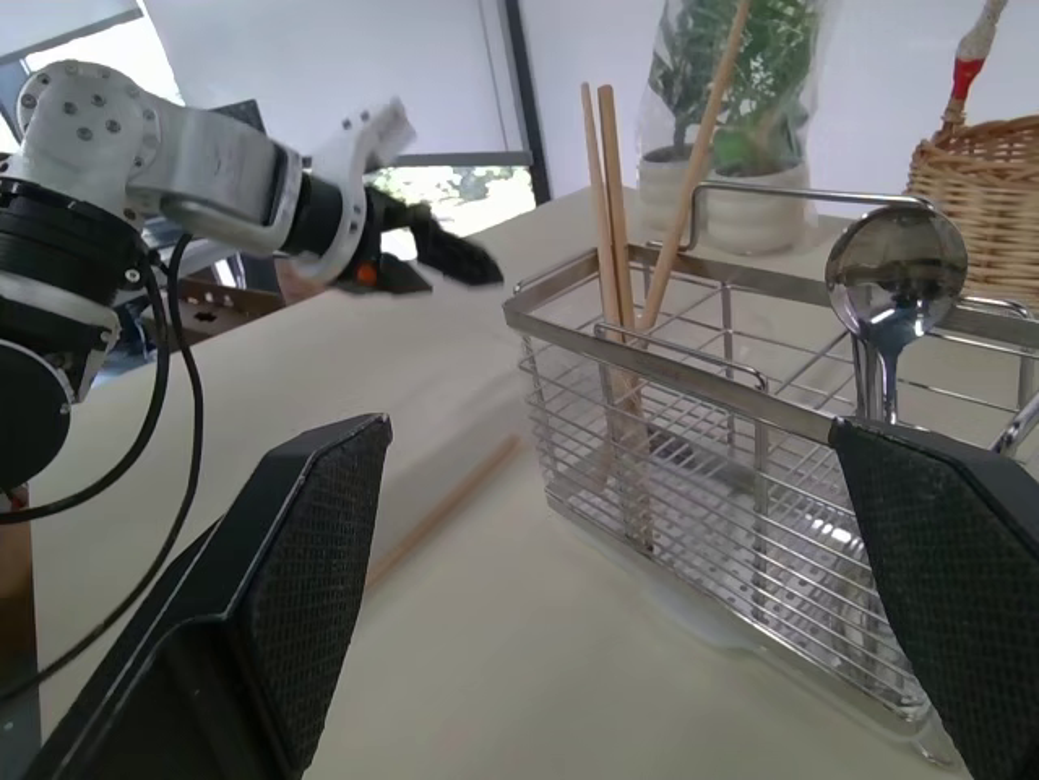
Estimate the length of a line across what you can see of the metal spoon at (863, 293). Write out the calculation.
Real size ≈ 4.0 cm
Edge pixels: (825, 274), (931, 328)
Apparent size = √((931 - 825)² + (328 - 274)²) = 119 px
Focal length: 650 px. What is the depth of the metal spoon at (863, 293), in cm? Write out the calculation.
Depth = focal length × real size / apparent size = 650 × 4.0 / 119 = 21.8 cm
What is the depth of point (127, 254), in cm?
28.6
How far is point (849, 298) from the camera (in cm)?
22.7
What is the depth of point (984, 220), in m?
0.443
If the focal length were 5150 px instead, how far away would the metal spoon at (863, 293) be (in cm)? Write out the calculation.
Depth = focal length × real size / apparent size = 5150 × 4.0 / 119 = 173.1 cm
